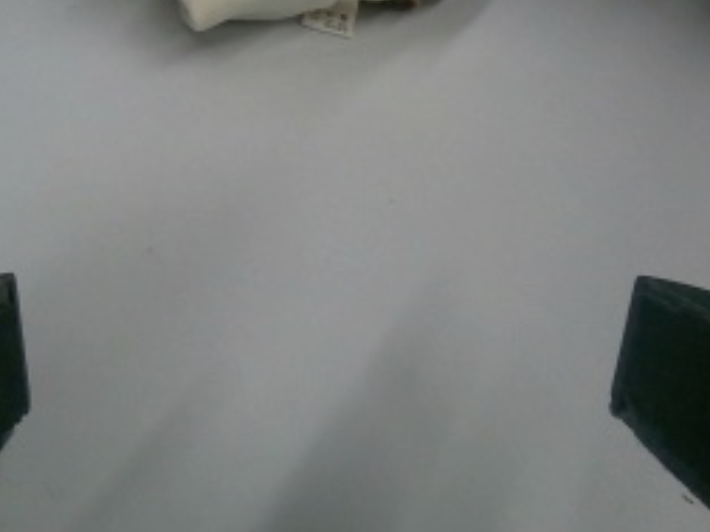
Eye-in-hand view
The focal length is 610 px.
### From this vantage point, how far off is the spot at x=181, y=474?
12.6 cm

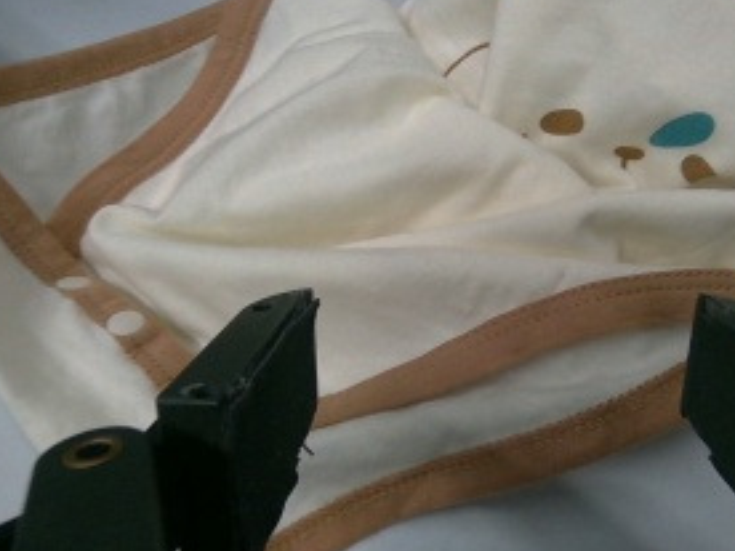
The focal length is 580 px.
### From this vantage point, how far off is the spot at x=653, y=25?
13.5 cm

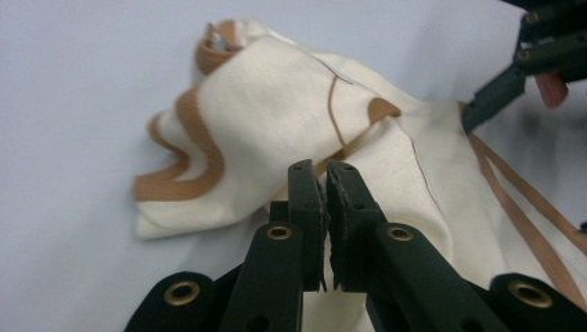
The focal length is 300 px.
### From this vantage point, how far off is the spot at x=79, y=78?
19.1 cm

